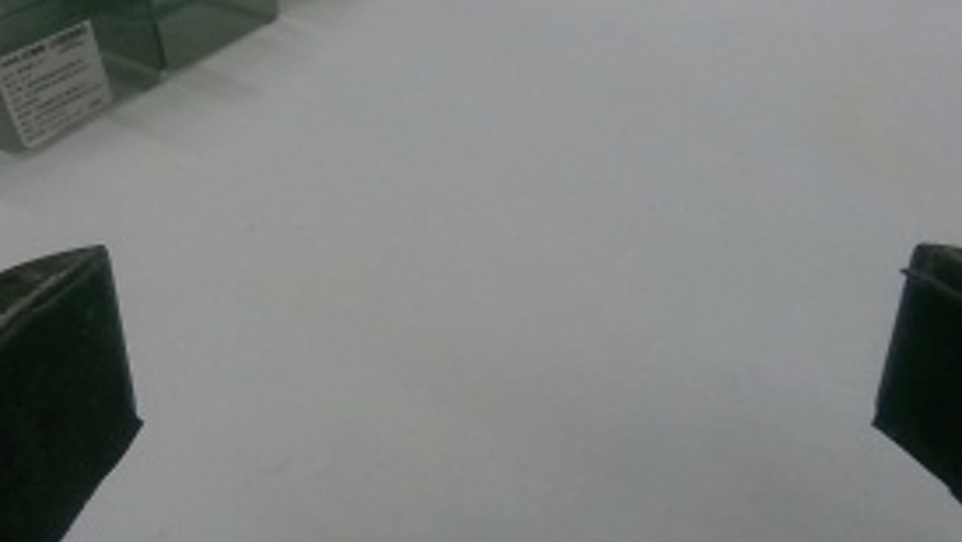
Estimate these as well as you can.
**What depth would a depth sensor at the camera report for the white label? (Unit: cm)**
23.0

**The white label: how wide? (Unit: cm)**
3.1

